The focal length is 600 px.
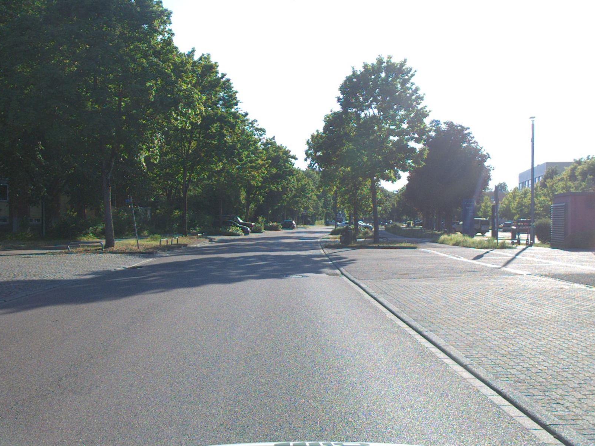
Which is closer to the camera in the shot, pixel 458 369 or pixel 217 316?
pixel 458 369

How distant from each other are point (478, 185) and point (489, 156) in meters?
8.09

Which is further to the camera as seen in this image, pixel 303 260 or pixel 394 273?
pixel 303 260

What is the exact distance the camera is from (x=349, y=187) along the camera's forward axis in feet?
166

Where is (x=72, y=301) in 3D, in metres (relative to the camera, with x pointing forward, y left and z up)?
(11.73, 4.41, -1.46)

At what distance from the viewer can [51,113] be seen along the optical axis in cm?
2531

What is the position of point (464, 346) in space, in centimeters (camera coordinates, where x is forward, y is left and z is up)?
(756, -209, -147)

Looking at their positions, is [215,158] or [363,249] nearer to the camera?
[363,249]

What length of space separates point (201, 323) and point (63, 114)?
18.4 metres

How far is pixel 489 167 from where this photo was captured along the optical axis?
6493 centimetres

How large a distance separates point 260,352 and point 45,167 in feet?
115

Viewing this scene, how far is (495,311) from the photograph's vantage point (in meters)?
10.3

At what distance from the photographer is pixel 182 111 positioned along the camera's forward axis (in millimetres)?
27376

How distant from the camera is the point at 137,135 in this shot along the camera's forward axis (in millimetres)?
26884

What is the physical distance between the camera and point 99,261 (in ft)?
74.8

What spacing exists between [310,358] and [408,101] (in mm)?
29690

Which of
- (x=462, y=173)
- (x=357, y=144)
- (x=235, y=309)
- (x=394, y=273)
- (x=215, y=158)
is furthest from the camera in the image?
(x=462, y=173)

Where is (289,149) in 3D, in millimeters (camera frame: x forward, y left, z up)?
(74897, 1039, 8783)

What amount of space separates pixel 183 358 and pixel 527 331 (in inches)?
192

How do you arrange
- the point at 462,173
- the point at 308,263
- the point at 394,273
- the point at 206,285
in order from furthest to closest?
1. the point at 462,173
2. the point at 308,263
3. the point at 394,273
4. the point at 206,285

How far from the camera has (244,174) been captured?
59600 millimetres

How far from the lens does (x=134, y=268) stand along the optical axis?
20.3 meters

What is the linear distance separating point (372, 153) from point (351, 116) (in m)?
2.96
